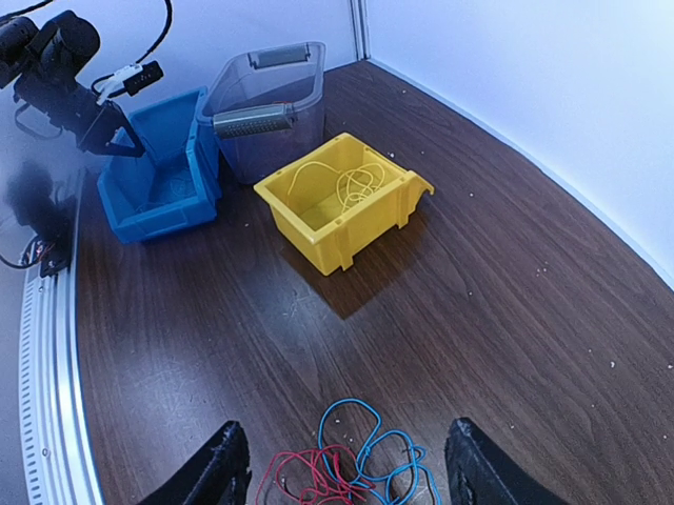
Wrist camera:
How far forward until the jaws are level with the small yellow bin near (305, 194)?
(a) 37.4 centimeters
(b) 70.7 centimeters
(a) 37.4 centimeters
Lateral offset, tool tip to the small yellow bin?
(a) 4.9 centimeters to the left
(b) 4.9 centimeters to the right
(a) 4.9 centimeters to the left
